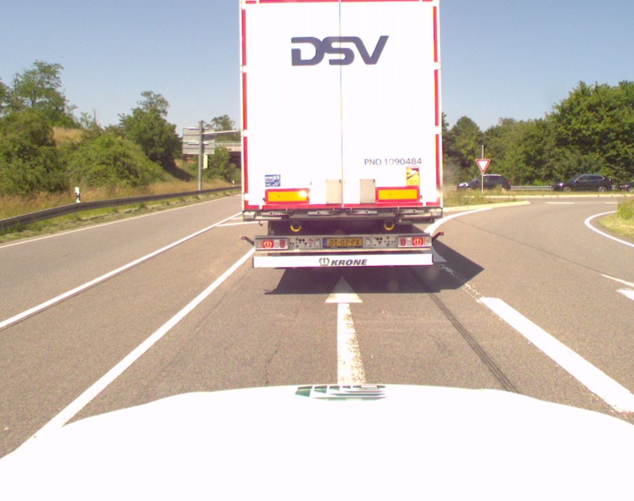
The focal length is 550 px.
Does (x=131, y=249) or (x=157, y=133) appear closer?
(x=131, y=249)

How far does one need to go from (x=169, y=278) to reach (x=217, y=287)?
1324 mm

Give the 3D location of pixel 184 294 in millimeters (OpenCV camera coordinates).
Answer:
(-1754, 540, 7592)

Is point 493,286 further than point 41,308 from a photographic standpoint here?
Yes

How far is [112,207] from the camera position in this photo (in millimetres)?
23880

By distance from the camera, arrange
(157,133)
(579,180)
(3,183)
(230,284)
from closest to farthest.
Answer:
(230,284) → (3,183) → (579,180) → (157,133)

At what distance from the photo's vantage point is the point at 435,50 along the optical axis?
6.81 m

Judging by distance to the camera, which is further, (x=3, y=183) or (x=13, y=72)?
(x=13, y=72)

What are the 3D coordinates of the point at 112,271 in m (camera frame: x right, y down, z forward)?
(-3.38, 0.31, 9.48)

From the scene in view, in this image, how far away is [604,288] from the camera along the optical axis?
7474 mm

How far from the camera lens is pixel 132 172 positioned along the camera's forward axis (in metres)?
36.0

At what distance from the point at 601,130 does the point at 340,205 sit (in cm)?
4966

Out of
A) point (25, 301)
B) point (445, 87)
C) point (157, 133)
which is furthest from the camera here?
point (157, 133)

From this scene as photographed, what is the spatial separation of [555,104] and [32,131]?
44412mm

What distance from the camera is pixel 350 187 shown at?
747cm

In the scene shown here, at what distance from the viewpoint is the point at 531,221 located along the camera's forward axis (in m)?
19.3

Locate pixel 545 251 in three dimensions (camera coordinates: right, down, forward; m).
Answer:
(4.80, -0.02, 11.50)

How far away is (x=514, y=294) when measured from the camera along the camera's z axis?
7168 millimetres

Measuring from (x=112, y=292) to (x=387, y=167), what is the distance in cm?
415

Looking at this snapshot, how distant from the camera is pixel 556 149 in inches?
2031

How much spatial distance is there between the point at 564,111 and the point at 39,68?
69640 millimetres

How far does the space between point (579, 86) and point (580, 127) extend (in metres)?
6.92

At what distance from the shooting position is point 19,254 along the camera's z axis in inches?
479
